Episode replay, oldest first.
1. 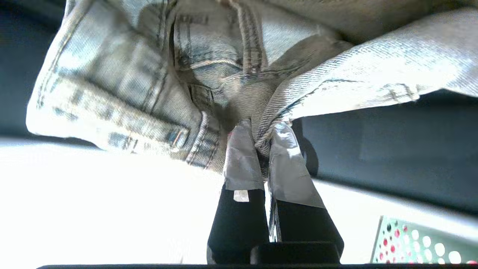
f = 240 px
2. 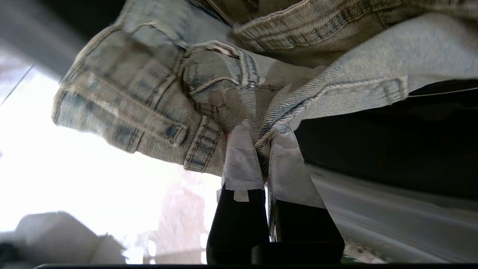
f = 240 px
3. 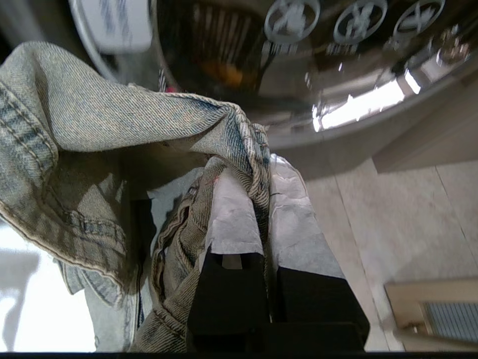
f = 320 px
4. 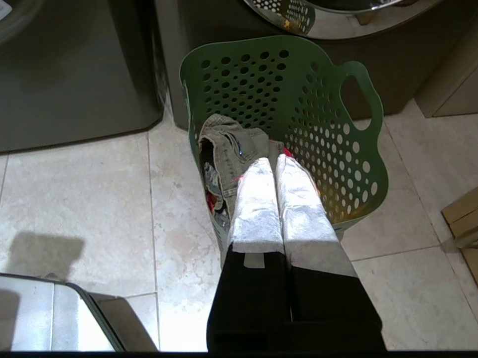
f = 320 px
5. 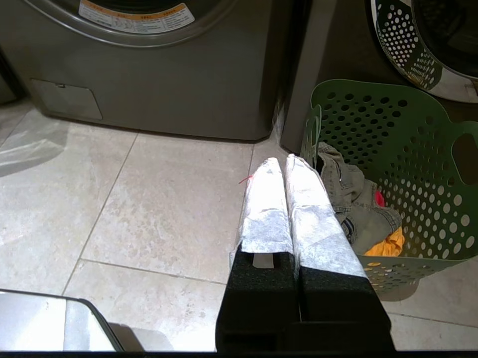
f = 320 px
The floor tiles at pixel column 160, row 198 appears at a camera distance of 852 mm.
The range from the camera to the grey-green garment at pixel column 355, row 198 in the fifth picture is 729 mm.
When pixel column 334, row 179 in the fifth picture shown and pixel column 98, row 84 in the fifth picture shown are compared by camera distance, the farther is pixel column 98, row 84 in the fifth picture shown.
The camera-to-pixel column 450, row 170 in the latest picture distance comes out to 575 mm.
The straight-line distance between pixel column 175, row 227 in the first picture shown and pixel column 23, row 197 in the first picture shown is 353 mm.
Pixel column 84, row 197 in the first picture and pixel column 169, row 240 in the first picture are 226 mm apart.
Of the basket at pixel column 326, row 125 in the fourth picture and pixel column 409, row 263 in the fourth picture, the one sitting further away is pixel column 409, row 263 in the fourth picture.
